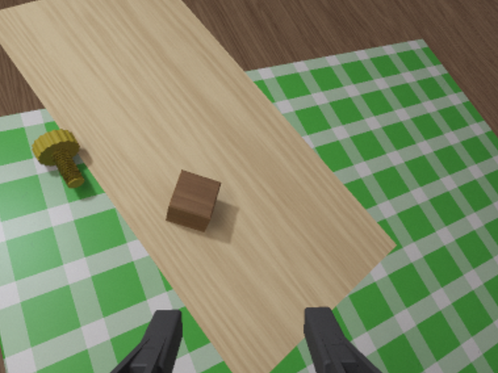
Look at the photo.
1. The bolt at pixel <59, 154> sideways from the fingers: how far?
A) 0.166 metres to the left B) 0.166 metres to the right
A
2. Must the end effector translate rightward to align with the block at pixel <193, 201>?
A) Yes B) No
B
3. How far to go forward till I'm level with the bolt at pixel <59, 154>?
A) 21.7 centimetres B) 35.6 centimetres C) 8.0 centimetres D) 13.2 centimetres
A
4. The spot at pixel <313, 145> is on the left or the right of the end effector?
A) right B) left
A
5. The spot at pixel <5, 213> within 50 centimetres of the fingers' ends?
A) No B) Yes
B
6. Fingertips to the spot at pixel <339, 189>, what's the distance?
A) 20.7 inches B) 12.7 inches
B
